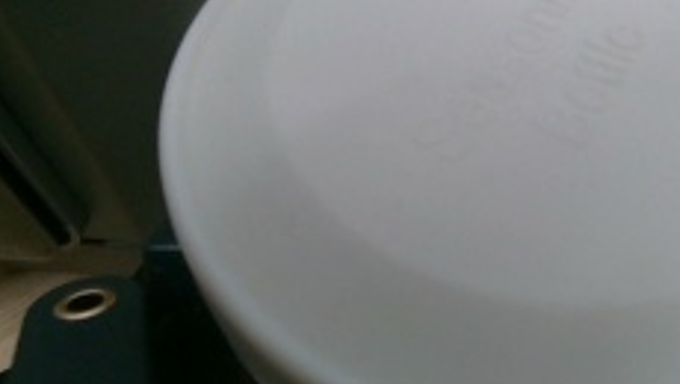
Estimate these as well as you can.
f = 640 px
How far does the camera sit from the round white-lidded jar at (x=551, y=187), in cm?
7 cm

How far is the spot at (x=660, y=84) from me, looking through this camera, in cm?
7 cm

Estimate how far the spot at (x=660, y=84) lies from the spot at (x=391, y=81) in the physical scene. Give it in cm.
3 cm

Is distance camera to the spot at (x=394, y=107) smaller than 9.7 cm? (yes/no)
yes

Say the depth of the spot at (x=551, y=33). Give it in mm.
77 mm

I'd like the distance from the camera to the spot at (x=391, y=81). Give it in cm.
7 cm

